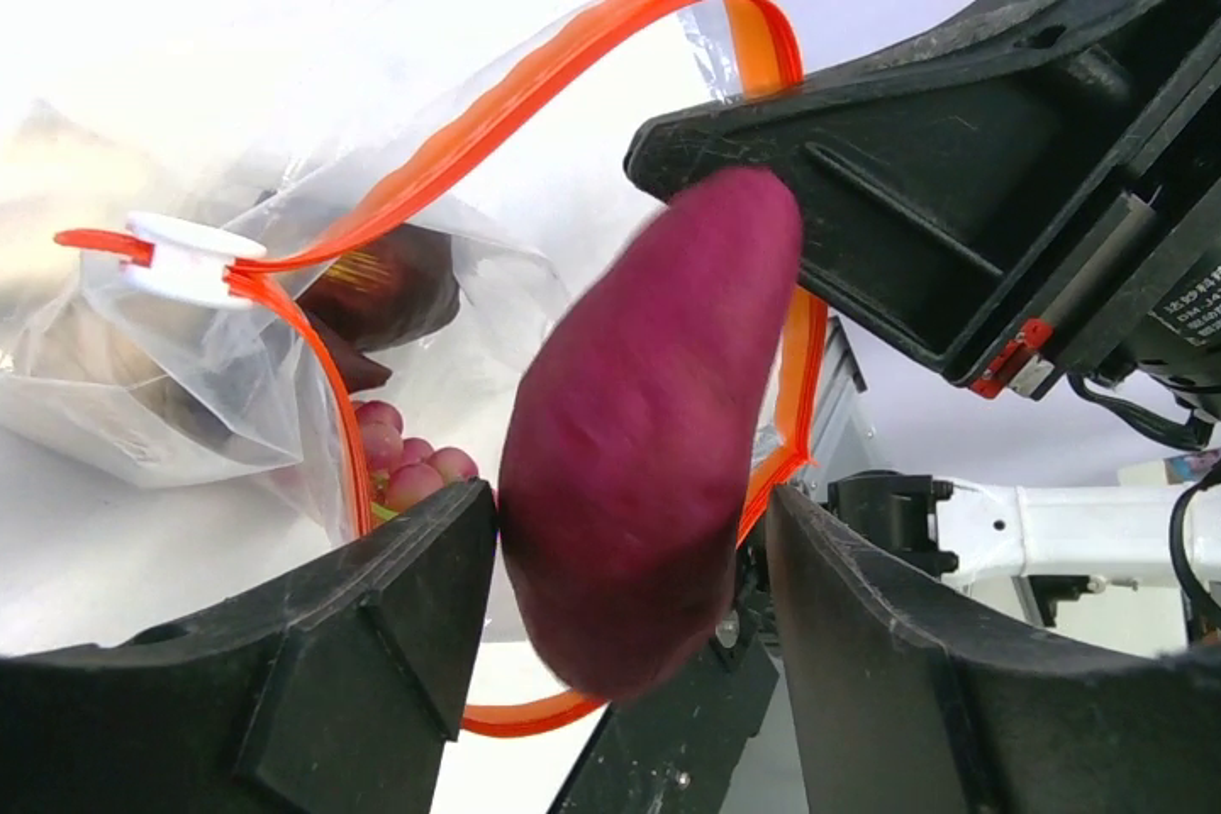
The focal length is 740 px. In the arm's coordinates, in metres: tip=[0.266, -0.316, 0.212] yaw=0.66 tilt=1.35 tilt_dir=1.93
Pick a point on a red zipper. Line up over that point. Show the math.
Red zipper: pixel (484, 128)
Spot straight below the gripper: (210, 563)
Error right in the image ≈ -0.048 m (measured in the arm's xy plane; from this camera angle, the point appears right of the landing spot)
Error up in the image ≈ 0.057 m
Image right, in the arm's axes = (cos(yaw), sin(yaw)) = (cos(0.66), sin(0.66)) = (0.790, 0.613)
Image up, in the arm's axes = (-sin(yaw), cos(yaw)) = (-0.613, 0.790)
Move = error right × image right + error up × image up = -0.048 × (0.790, 0.613) + 0.057 × (-0.613, 0.790) = (-0.073, 0.016) m
Goal = tip + move = (0.266, -0.316) + (-0.073, 0.016) = (0.193, -0.300) m
Distance to move = √((-0.073)² + 0.016²) = 0.075 m
Lined up before the move (within 0.02 m)? 0.075 ≥ 0.02, so no
